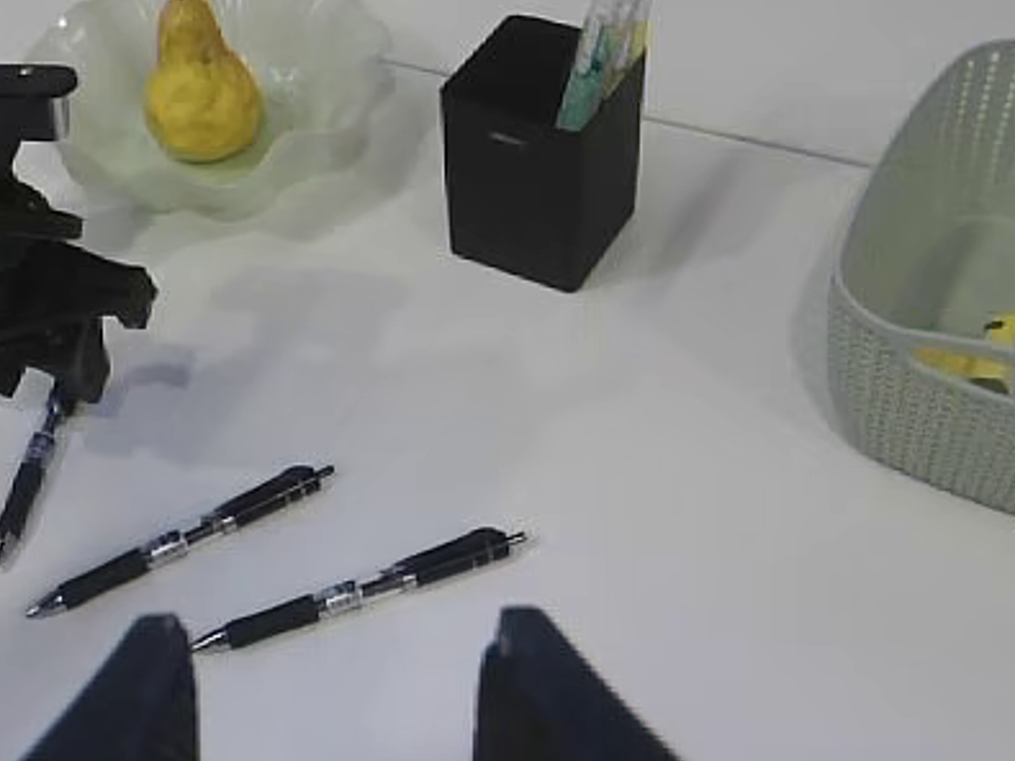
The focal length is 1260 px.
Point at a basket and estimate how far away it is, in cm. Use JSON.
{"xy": [1011, 199], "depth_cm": 61.9}
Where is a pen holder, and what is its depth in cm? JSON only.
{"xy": [543, 199], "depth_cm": 59.9}
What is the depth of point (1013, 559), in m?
0.505
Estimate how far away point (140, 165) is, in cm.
74.7
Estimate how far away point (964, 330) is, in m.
0.586
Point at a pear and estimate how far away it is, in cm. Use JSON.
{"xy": [206, 109], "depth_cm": 70.7}
